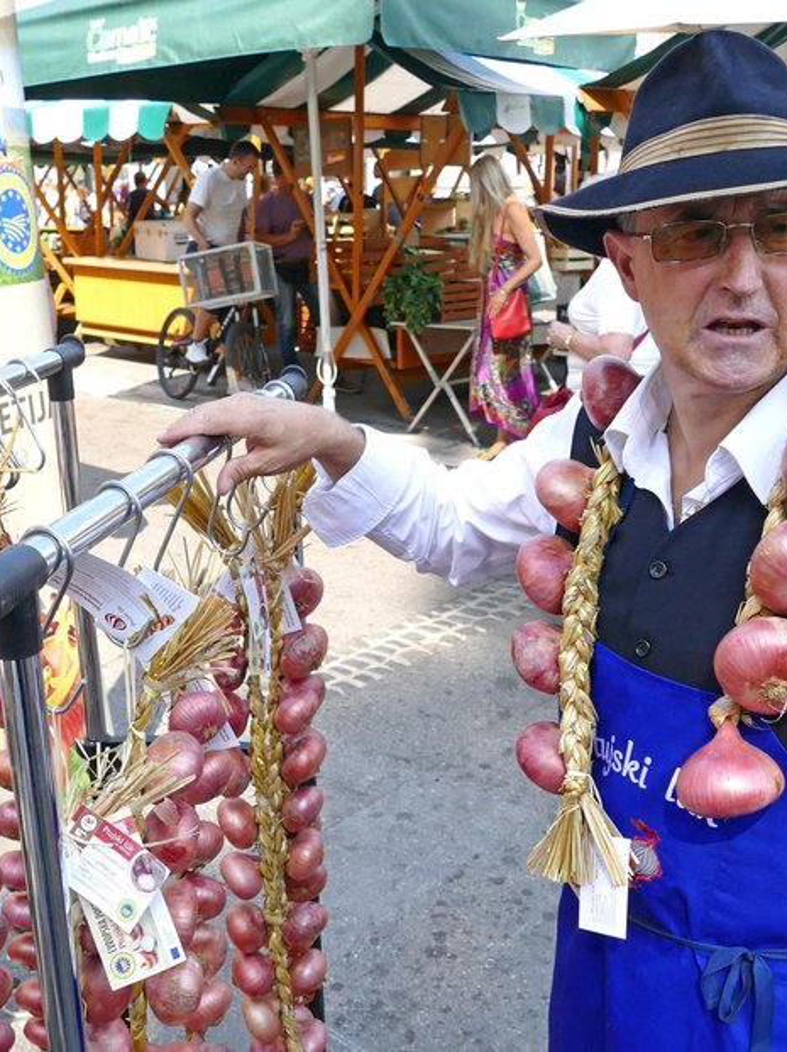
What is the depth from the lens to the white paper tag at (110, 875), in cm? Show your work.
Opposite edges: (68, 824), (160, 892)
Physical span across the view ~ 11.5 cm
Span in pixels = sqrt((160 - 68)**2 + (892 - 824)**2) = 114 px
Focal length ~ 1120 px
Distance from the camera = focal length * physical span / span in pixels = 1120 * 11.5 / 114 = 113.0 cm
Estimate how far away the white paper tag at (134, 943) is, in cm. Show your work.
Opposite edges: (82, 897), (117, 990)
Physical span across the view ~ 10.1 cm
Span in pixels = sqrt((117 - 82)**2 + (990 - 897)**2) = 99 px
Distance from the camera = focal length * physical span / span in pixels = 1120 * 10.1 / 99 = 114.3 cm
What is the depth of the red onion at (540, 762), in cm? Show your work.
Opposite edges: (539, 721), (550, 794)
Physical span across the view ~ 8.7 cm
Span in pixels = sqrt((550 - 539)**2 + (794 - 721)**2) = 74 px
Distance from the camera = focal length * physical span / span in pixels = 1120 * 8.7 / 74 = 131.7 cm
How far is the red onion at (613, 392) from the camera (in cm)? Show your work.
Opposite edges: (626, 361), (586, 415)
Physical span across the view ~ 8.6 cm
Span in pixels = sqrt((626 - 586)**2 + (415 - 361)**2) = 67 px
Distance from the camera = focal length * physical span / span in pixels = 1120 * 8.6 / 67 = 143.8 cm
